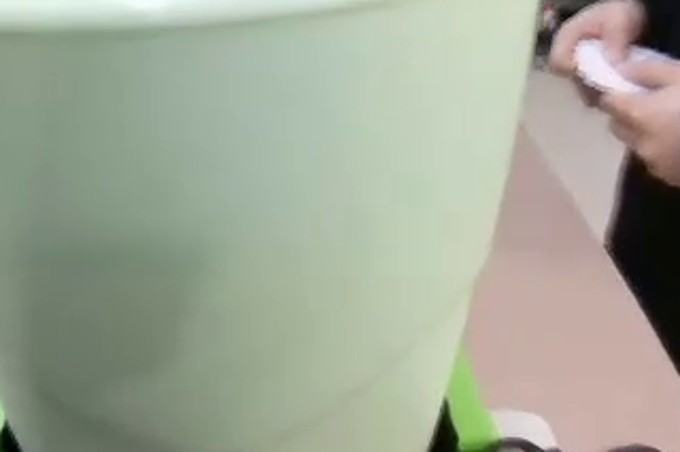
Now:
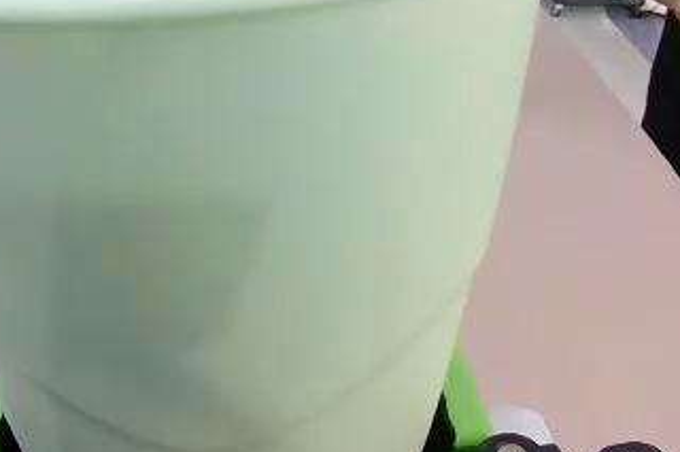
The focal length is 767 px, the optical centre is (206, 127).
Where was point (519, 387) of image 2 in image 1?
out of view
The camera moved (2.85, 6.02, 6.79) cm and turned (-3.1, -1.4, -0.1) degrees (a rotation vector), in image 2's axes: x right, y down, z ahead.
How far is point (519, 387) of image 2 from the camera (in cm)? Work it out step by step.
Same point in image 1: out of view, so can't triangulate
Estimated depth ≈ 20.7 cm
